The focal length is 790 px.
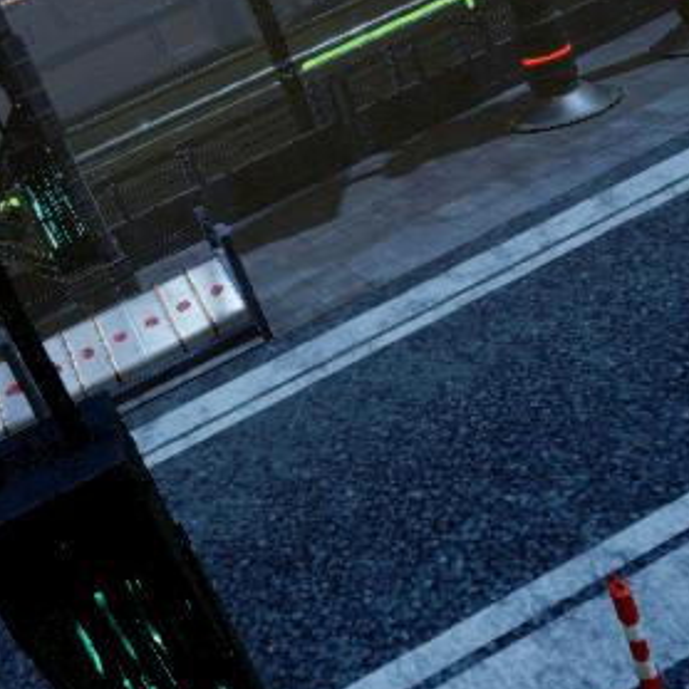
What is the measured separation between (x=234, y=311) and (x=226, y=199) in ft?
12.6

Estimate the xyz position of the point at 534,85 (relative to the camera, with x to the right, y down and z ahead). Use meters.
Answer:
(2.43, -3.45, 10.63)

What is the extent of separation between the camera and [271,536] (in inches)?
222

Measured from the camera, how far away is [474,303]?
7.39 metres

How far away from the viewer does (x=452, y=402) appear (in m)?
6.28

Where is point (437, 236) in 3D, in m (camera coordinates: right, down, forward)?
(0.95, -1.21, 8.83)

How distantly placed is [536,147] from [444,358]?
444 centimetres

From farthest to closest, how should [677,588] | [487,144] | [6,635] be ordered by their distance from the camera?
[487,144] > [6,635] > [677,588]

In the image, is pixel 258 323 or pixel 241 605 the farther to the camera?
pixel 258 323

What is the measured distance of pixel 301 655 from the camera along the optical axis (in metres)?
4.78

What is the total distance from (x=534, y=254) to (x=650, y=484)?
3.17 m

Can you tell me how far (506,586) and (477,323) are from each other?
276cm

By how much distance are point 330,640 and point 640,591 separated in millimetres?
1602

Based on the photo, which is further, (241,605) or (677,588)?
(241,605)

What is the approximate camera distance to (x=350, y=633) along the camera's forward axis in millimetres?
4807

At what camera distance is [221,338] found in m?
8.02

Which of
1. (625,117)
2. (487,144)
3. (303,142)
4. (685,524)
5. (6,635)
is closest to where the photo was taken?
(685,524)

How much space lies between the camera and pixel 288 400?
701cm

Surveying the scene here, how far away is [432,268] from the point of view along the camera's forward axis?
823 cm

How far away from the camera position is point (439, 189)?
9.98m

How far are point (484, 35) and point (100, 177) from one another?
20.8 feet

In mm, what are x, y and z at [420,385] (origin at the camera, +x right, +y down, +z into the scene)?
(535, 268, 6597)
